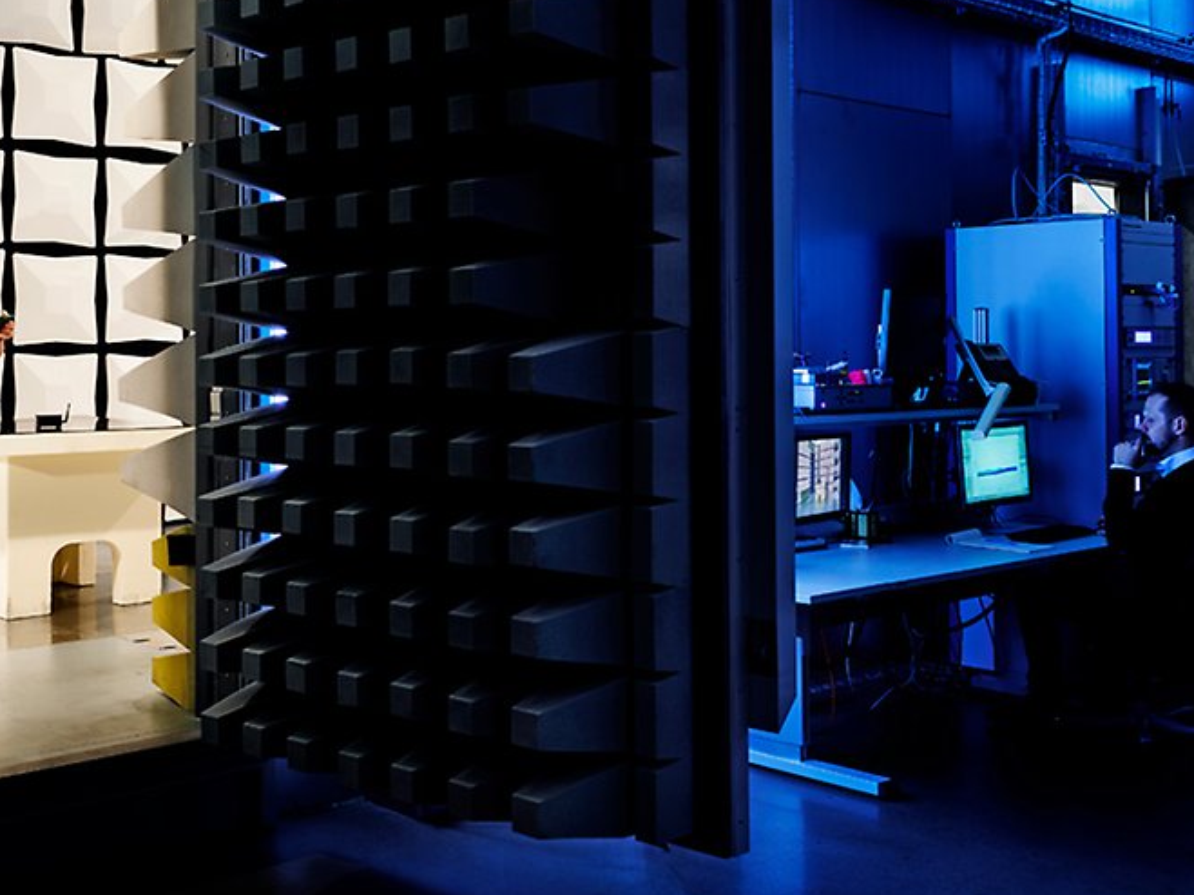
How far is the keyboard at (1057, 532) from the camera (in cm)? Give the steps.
Opposite edges: (1010, 540), (1091, 528)
Physical size ≈ 33.2 cm
Apparent size = sqrt((1091 - 1010)^2 + (540 - 528)^2) = 82 px
Focal length ≈ 1390 px
Depth = focal length * physical size / apparent size = 1390 * 33.2 / 82 = 562.8 cm
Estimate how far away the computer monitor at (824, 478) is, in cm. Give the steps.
Opposite edges: (819, 437), (821, 517)
Physical size ≈ 29.8 cm
Apparent size = sqrt((821 - 819)^2 + (517 - 437)^2) = 80 px
Depth = focal length * physical size / apparent size = 1390 * 29.8 / 80 = 517.8 cm
